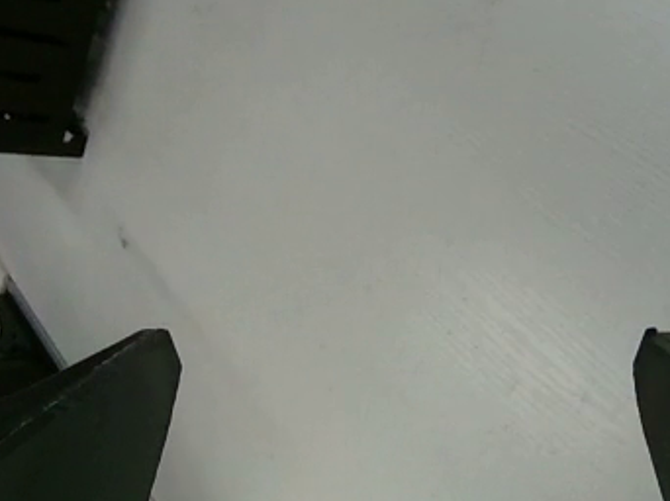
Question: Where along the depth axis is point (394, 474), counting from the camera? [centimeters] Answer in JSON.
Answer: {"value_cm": 42.5}

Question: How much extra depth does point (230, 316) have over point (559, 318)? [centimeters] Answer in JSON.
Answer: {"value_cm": 16.7}

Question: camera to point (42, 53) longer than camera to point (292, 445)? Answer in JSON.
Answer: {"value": true}

